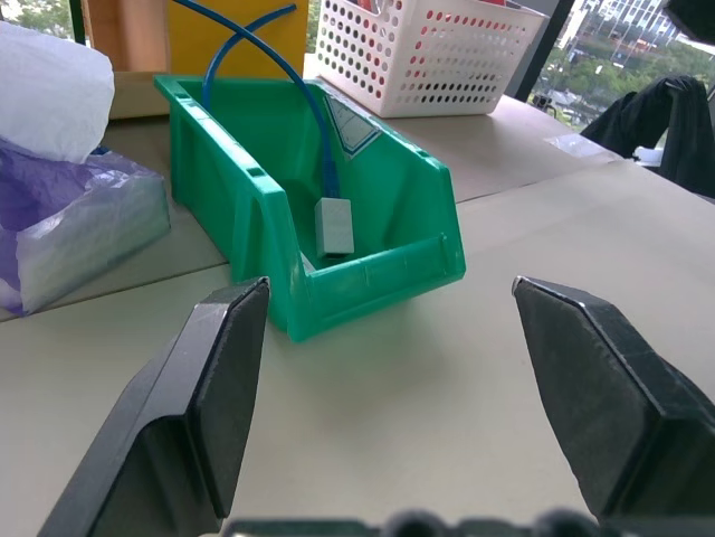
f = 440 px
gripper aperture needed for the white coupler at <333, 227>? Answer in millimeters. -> about 23 mm
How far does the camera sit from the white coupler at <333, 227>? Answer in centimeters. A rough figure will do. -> about 28 cm
